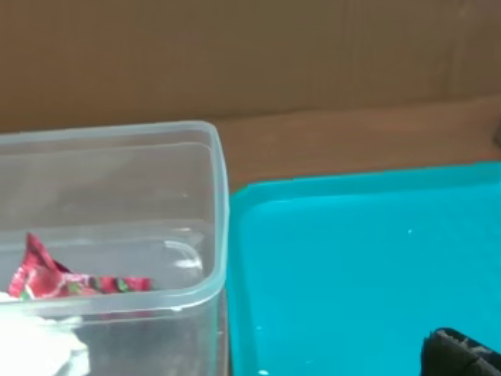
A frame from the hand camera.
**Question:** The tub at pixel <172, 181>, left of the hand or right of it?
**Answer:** Left

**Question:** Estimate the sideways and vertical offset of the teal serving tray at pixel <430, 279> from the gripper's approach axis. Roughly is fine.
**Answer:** Right: 16 centimeters, down: 13 centimeters

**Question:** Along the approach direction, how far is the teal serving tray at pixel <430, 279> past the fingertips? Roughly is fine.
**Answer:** 19 centimeters

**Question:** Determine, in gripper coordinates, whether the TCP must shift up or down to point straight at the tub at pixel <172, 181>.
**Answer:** Down

